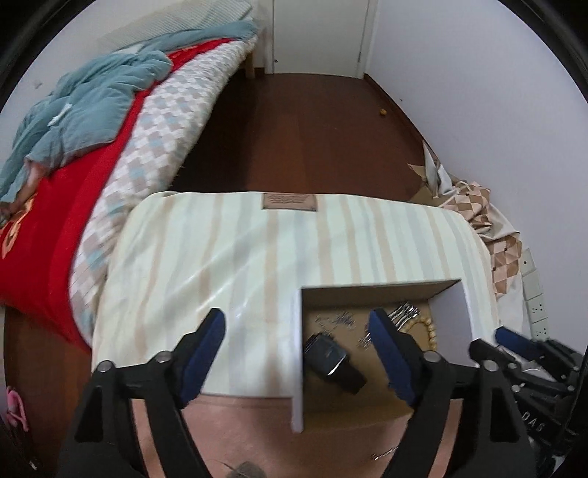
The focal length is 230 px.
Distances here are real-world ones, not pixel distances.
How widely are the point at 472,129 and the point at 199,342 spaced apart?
1.170 meters

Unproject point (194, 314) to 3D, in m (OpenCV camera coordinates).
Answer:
(-0.112, 0.073, 0.226)

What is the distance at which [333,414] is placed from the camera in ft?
0.570

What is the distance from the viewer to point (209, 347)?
8.7 centimetres

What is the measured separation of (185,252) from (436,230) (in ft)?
1.169

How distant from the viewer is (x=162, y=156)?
362 millimetres

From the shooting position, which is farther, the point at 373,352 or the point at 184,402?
the point at 373,352

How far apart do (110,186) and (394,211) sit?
18.61 inches

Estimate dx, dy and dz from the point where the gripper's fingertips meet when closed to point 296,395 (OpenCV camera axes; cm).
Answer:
(0.1, 7.2, 1.0)

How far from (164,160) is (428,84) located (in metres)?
1.376

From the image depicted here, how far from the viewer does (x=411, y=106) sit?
1.106 meters

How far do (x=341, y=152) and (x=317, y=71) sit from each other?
50.92 inches

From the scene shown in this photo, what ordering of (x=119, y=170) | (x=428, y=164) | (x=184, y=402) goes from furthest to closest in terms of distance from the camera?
(x=428, y=164)
(x=119, y=170)
(x=184, y=402)

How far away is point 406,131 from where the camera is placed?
1222mm

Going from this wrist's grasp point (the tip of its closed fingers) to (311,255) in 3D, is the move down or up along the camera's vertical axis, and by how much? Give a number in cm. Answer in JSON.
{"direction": "up", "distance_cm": 2.8}

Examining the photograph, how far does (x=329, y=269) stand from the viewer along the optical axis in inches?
10.36

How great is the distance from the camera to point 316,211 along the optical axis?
298 millimetres

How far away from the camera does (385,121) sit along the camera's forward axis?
1.258 meters

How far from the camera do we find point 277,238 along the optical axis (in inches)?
10.86

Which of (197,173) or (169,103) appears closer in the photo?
(169,103)

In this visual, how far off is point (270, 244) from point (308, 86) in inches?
69.22

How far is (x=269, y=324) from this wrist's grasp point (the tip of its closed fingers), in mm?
111

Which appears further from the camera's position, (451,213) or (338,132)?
(338,132)

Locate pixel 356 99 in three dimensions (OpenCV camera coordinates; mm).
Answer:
(458, -1127, 1387)

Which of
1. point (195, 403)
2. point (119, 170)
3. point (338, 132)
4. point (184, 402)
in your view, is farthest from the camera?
point (338, 132)

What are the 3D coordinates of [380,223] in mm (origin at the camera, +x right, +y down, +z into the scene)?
(118, -36, 297)

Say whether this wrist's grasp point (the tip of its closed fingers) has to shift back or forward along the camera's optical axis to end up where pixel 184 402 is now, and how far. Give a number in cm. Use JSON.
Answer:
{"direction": "back", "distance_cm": 7.3}
